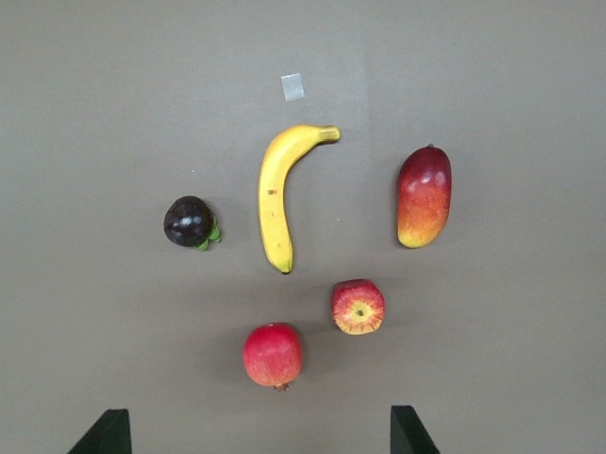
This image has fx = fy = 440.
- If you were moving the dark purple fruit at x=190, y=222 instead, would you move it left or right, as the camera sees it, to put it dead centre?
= right
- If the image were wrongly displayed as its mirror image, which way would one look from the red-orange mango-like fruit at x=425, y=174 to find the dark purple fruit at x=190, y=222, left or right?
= right
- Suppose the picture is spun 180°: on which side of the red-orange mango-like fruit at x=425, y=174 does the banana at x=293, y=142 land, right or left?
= right
